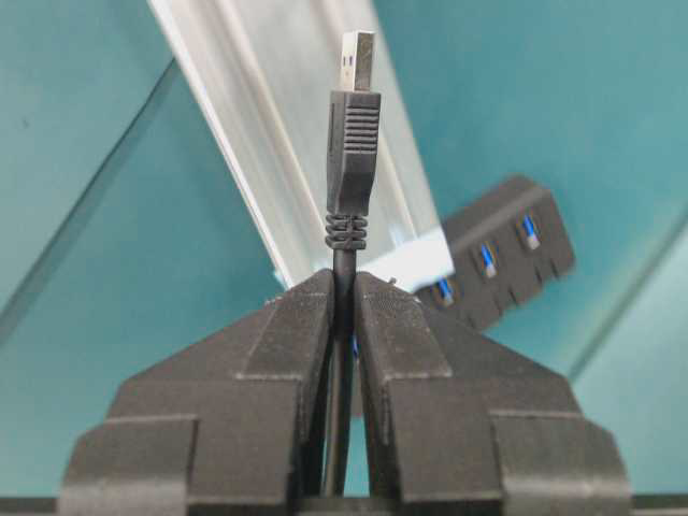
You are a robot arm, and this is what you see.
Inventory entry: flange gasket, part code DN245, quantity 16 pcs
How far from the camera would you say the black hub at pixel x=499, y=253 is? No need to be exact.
Approx. 26 cm
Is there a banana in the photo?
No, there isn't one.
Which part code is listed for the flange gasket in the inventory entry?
The part code listed is DN245.
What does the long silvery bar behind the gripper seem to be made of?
It seems to be made of metal.
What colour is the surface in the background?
The surface is teal.
